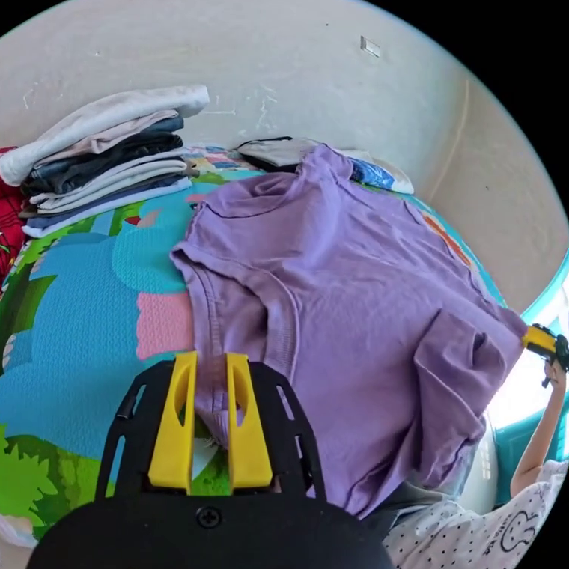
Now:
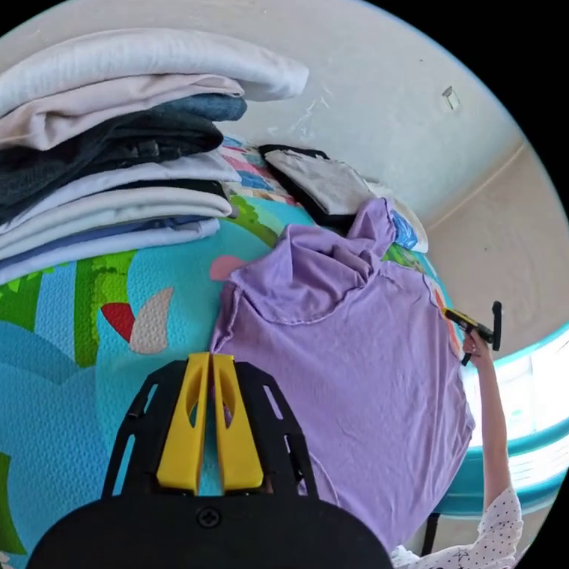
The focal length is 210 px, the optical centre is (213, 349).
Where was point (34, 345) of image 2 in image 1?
[89, 235]
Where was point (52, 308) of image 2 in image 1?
[101, 224]
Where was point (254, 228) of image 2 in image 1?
[217, 182]
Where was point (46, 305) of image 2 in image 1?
[98, 223]
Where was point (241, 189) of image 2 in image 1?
[215, 169]
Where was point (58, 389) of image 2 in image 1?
[97, 245]
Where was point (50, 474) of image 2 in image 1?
[78, 276]
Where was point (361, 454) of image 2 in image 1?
[310, 269]
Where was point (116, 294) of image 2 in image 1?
[134, 214]
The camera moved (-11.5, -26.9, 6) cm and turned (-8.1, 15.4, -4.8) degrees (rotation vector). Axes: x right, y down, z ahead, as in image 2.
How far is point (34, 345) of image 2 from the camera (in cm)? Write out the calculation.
In image 1: (89, 235)
Lens distortion: too large to triangulate
Depth by eye ≈ 15.7 cm
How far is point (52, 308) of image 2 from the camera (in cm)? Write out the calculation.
In image 1: (101, 224)
Lens distortion: too large to triangulate
Depth by eye ≈ 17.2 cm
